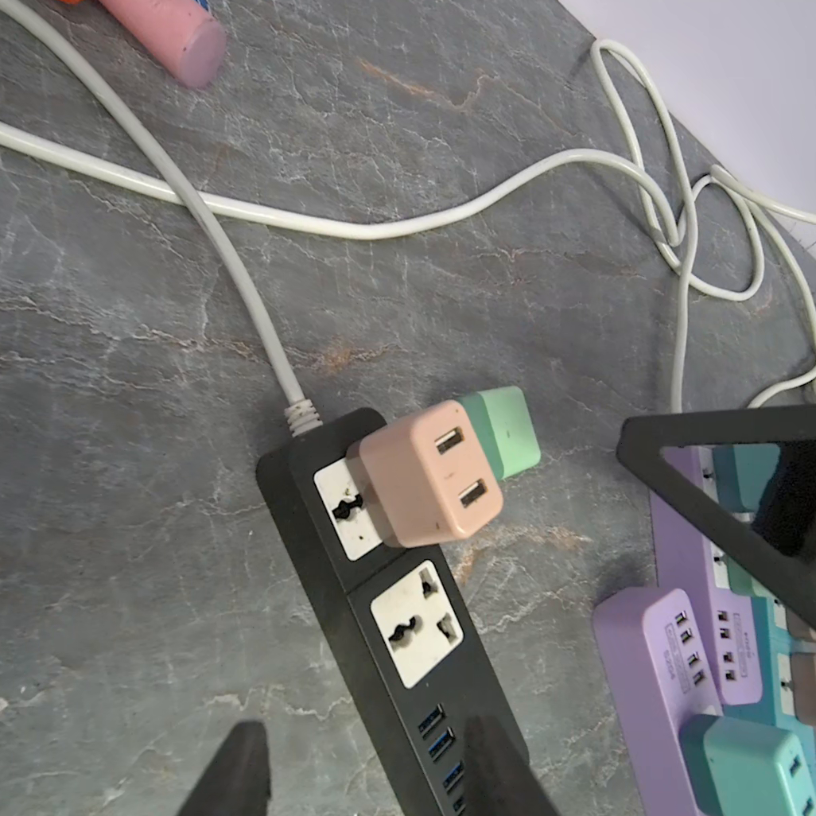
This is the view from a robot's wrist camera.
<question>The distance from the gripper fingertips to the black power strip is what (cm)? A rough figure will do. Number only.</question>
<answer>11</answer>
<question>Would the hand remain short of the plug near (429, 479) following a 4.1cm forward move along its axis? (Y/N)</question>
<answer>Y</answer>
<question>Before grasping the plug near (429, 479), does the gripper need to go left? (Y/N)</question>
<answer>N</answer>
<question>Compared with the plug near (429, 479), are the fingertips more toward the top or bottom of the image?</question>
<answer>bottom</answer>
